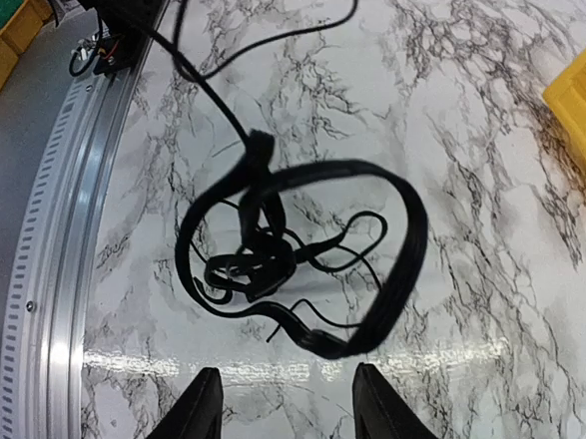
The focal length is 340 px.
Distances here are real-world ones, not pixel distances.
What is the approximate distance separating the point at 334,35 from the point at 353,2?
2.79 inches

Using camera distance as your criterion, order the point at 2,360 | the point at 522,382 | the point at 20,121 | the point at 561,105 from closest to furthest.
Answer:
the point at 522,382 < the point at 561,105 < the point at 2,360 < the point at 20,121

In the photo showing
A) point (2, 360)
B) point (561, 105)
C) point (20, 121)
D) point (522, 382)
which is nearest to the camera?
point (522, 382)

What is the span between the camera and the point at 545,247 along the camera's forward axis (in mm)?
201

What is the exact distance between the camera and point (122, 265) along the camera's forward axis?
0.836ft

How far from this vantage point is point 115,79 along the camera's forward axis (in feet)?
1.197

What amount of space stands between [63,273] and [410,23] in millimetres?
427

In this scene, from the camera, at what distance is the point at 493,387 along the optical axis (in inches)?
6.87

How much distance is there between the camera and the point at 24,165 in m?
0.342

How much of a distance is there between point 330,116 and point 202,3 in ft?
0.964

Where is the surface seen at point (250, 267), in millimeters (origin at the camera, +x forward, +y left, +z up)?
(233, 29, -33)

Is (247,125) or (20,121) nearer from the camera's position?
(247,125)

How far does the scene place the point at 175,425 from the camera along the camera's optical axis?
0.207 ft

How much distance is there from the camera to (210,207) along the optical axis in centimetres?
25.6

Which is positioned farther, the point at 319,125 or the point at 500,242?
the point at 319,125

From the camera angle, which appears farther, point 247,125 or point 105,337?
point 247,125

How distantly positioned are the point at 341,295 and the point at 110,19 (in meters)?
0.448

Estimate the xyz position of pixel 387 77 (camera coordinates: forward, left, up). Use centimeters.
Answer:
(28.5, -8.6, 12.7)

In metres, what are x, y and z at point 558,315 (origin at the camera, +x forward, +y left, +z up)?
(0.181, -0.182, -0.067)

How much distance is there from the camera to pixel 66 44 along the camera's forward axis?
456mm

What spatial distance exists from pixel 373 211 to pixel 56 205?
0.309m

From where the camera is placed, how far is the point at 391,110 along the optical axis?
26.9 cm
